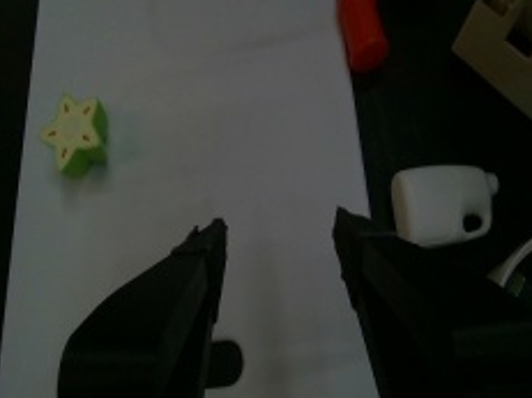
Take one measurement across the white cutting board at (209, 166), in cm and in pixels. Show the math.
Physical size ≈ 26.3 cm
Opposite edges: (20, 178), (361, 158)
Apparent size = sqrt((361 - 20)^2 + (178 - 158)^2) = 342 px
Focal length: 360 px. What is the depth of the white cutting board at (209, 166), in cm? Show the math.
Depth = focal length * physical size / apparent size = 360 * 26.3 / 342 = 27.7 cm
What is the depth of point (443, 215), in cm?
22.5
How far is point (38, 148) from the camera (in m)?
0.289
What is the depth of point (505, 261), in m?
0.212
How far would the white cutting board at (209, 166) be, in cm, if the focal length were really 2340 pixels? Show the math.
Depth = focal length * physical size / apparent size = 2340 * 26.3 / 342 = 179.9 cm
